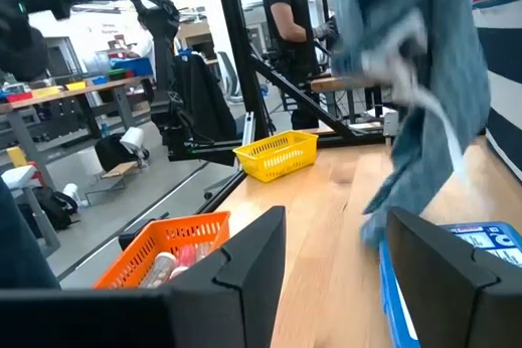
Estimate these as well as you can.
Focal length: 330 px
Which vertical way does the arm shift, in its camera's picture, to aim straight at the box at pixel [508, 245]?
down
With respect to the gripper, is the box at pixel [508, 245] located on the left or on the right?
right
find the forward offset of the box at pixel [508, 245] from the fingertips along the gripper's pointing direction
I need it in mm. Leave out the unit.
164
